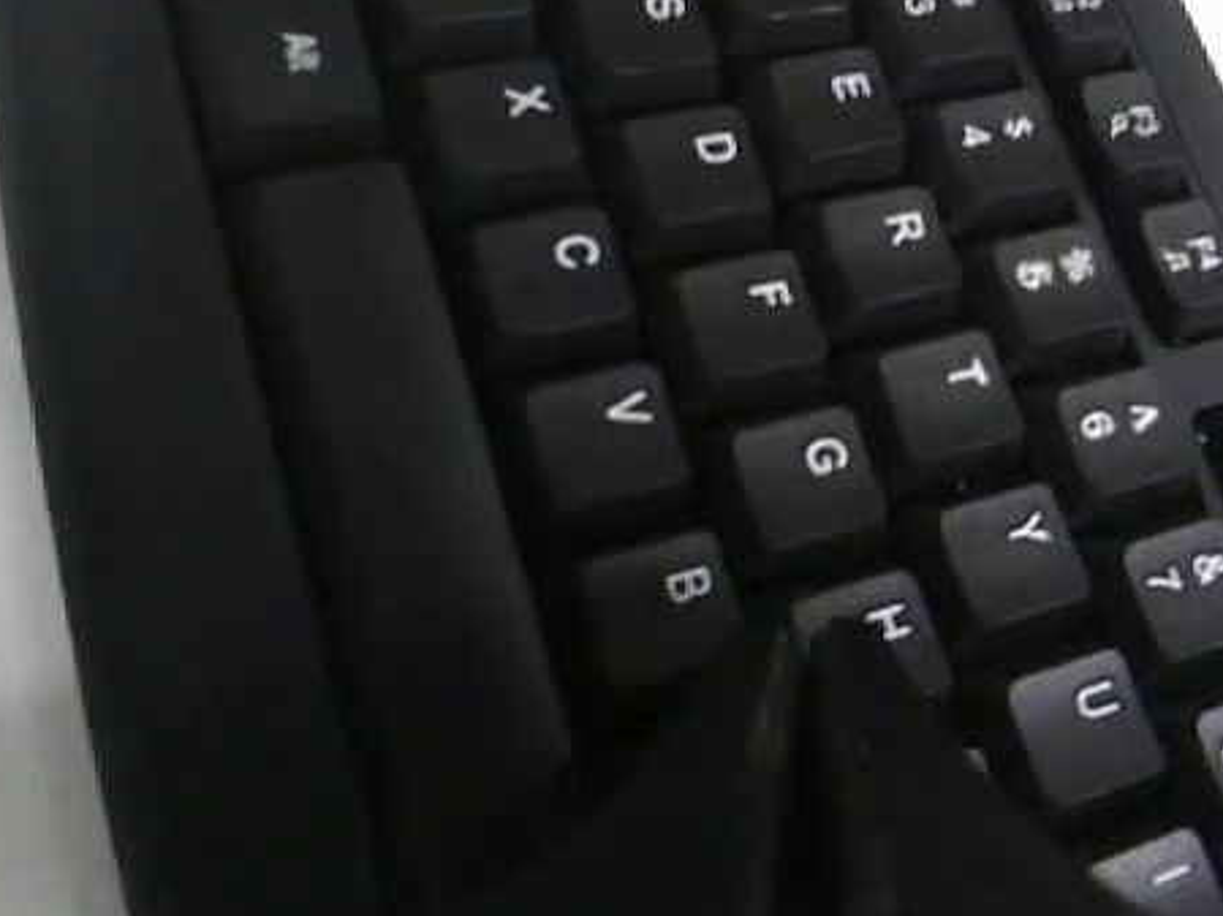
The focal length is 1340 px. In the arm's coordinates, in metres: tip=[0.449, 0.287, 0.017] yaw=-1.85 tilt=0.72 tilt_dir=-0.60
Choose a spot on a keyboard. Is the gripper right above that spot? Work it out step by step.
Keyboard: pixel (585, 248)
Where the gripper would land: (776, 793)
Gap right in the image ≈ -0.021 m
Gap up in the image ≈ 0.055 m
Image right, in the arm's axes = (cos(yaw), sin(yaw)) = (cos(-1.85), sin(-1.85)) = (-0.276, -0.961)
Image up, in the arm's axes = (-sin(yaw), cos(yaw)) = (0.961, -0.276)
Move = gap right * image right + gap up * image up = -0.021 * (-0.276, -0.961) + 0.055 * (0.961, -0.276) = (0.059, 0.005) m
Goal = tip + move = (0.449, 0.287) + (0.059, 0.005) = (0.508, 0.292) m
Distance to move = sqrt(0.059^2 + 0.005^2) = 0.059 m
Lined up (within 0.02 m)? 0.059 >= 0.02, so no
